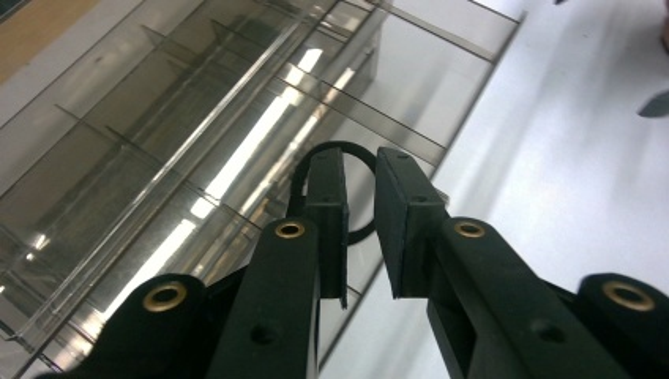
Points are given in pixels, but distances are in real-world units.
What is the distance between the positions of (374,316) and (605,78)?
9.98 inches

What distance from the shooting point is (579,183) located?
0.759 feet

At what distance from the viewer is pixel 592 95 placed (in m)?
0.26

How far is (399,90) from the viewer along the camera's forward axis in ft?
0.87

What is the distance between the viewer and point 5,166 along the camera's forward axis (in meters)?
0.24

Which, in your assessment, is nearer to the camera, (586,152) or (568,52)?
(586,152)

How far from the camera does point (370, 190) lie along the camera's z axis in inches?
9.21

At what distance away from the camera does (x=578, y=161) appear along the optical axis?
0.780 ft

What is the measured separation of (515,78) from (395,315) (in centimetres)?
20.3

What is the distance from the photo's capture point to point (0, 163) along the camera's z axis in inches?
9.60

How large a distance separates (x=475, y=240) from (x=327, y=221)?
0.03 metres

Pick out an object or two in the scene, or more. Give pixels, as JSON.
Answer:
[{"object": "black ring", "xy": [335, 149]}]

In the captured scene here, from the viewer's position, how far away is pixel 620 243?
21.5 cm

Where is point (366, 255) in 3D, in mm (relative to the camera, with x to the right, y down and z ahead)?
(20, 41, 217)

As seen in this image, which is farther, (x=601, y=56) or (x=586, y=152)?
(x=601, y=56)

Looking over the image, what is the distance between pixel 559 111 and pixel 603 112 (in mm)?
32

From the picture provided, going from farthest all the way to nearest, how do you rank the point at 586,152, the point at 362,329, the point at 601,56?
the point at 601,56 > the point at 586,152 > the point at 362,329

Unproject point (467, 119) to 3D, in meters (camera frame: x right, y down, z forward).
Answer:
(0.098, -0.052, 0.253)
